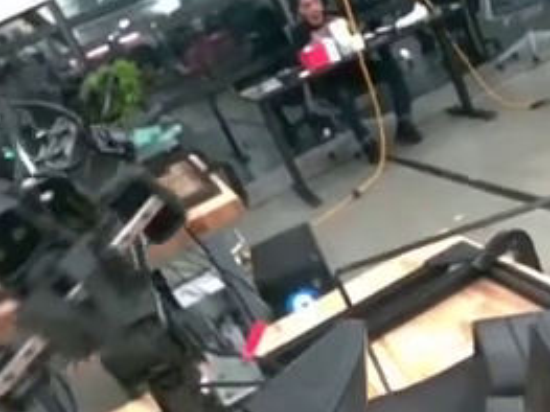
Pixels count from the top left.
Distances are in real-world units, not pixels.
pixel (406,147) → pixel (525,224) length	210 cm
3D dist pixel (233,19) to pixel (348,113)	100 cm
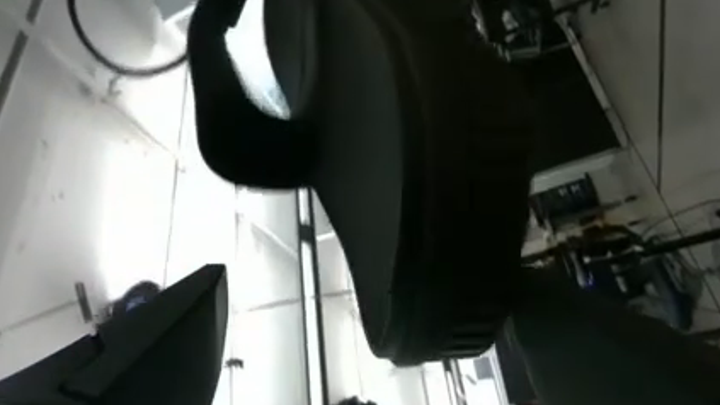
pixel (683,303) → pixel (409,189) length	405 cm
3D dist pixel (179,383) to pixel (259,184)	13 cm
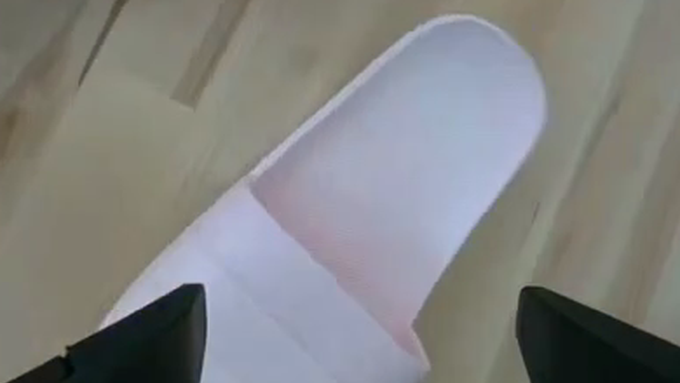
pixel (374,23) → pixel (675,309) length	23 cm
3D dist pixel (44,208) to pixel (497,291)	21 cm
